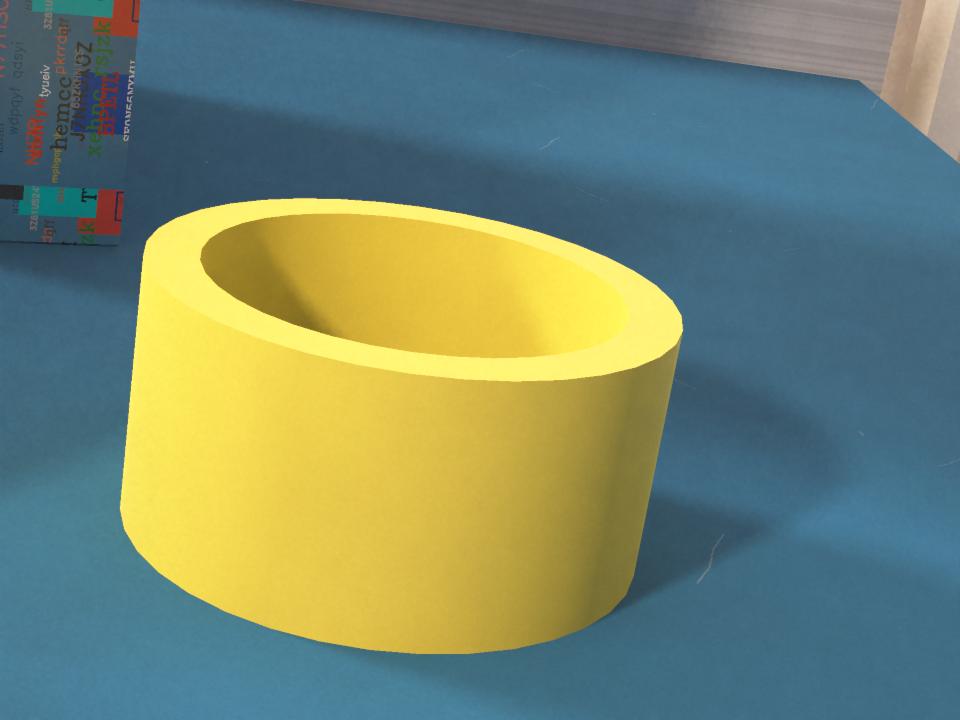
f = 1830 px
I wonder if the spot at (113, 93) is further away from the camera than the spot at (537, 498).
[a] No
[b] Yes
[b]
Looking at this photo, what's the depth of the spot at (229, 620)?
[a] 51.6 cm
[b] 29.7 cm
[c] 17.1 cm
[b]
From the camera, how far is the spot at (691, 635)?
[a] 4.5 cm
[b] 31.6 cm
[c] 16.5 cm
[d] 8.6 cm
[b]
